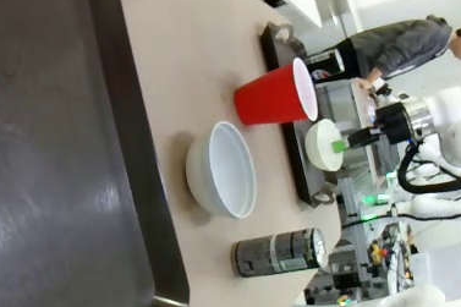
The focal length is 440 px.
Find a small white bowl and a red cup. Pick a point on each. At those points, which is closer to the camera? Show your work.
Small white bowl: pixel (212, 185), depth ≈ 45.9 cm
Red cup: pixel (283, 97), depth ≈ 57.7 cm
Compare the depths: 45.9 < 57.7
Answer: small white bowl
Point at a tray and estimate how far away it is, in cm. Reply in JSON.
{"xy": [14, 250], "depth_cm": 29.0}
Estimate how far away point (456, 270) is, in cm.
244.2
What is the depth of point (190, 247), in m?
0.48
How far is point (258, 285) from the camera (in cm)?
60.9
